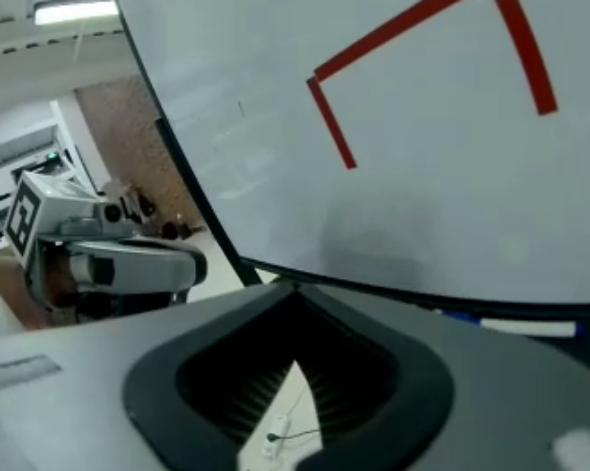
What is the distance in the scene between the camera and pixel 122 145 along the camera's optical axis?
361.1cm

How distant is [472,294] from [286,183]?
0.204 m

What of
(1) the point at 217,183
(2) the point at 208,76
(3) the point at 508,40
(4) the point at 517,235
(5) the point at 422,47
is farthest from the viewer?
(1) the point at 217,183

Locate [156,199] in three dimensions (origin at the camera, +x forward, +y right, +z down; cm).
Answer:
(373.8, -202.2, -43.8)

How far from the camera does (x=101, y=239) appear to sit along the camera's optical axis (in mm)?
218

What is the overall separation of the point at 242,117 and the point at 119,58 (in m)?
2.827

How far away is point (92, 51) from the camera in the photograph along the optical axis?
1762 mm

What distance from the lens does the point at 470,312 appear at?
0.671 feet

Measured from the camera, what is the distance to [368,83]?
0.154 meters

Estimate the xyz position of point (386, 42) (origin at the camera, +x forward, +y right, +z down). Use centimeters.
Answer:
(12.8, 5.7, -11.3)

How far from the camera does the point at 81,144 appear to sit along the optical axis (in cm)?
387.9

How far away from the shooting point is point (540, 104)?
97 mm

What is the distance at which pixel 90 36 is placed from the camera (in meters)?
1.711

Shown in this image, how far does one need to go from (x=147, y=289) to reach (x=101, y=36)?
3008 millimetres

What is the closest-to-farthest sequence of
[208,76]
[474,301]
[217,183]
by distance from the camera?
1. [474,301]
2. [208,76]
3. [217,183]

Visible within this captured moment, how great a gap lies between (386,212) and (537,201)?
0.361 ft

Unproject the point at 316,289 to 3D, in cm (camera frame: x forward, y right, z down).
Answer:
(11.5, 0.9, 2.2)

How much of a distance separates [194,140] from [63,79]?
252.8 cm

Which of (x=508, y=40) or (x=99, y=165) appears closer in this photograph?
(x=508, y=40)

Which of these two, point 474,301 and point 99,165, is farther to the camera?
point 99,165

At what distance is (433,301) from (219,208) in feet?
1.180

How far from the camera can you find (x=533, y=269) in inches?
6.12
